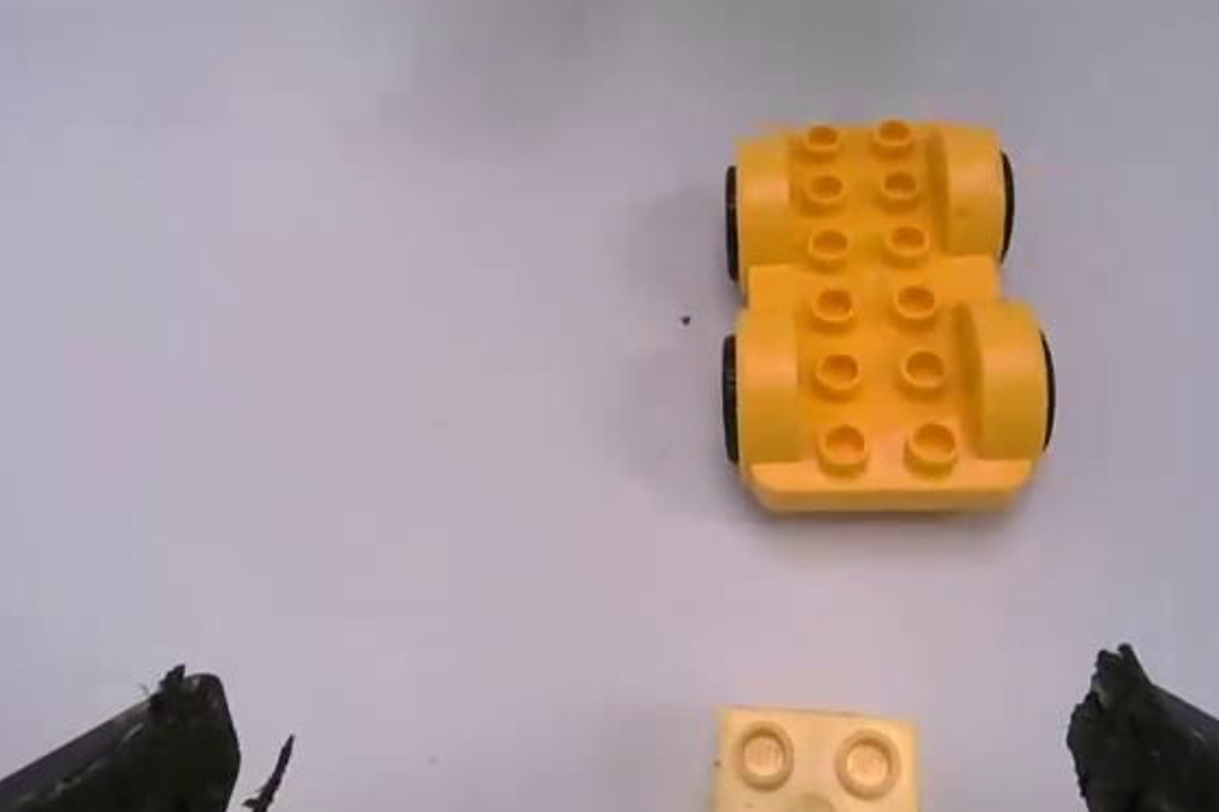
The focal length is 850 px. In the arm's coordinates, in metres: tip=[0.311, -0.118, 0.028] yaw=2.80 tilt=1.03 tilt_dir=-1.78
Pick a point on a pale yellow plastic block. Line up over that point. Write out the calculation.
Pale yellow plastic block: pixel (817, 810)
Where the gripper would land: (706, 789)
Error right in the image ~ 0.017 m
Error up in the image ~ -0.003 m
Image right, in the arm's axes = (cos(yaw), sin(yaw)) = (cos(2.80), sin(2.80)) = (-0.942, 0.335)
Image up, in the arm's axes = (-sin(yaw), cos(yaw)) = (-0.335, -0.942)
Move = error right * image right + error up * image up = 0.017 * (-0.942, 0.335) + (-0.003) * (-0.335, -0.942) = (-0.015, 0.009) m
New position = tip + move = (0.311, -0.118) + (-0.015, 0.009) = (0.296, -0.109) m
Length of the move = sqrt((-0.015)**2 + 0.009**2) = 0.017 m
Lined up before the move (within 0.02 m)? 0.017 < 0.02, so yes
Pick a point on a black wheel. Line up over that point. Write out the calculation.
Black wheel: pixel (730, 347)
Where the gripper would land: (706, 789)
Error right in the image ~ 0.009 m
Error up in the image ~ 0.081 m
Image right, in the arm's axes = (cos(yaw), sin(yaw)) = (cos(2.80), sin(2.80)) = (-0.942, 0.335)
Image up, in the arm's axes = (-sin(yaw), cos(yaw)) = (-0.335, -0.942)
Move = error right * image right + error up * image up = 0.009 * (-0.942, 0.335) + 0.081 * (-0.335, -0.942) = (-0.036, -0.073) m
New position = tip + move = (0.311, -0.118) + (-0.036, -0.073) = (0.275, -0.191) m
Length of the move = sqrt((-0.036)**2 + (-0.073)**2) = 0.081 m
Lined up before the move (within 0.02 m)? 0.081 >= 0.02, so no
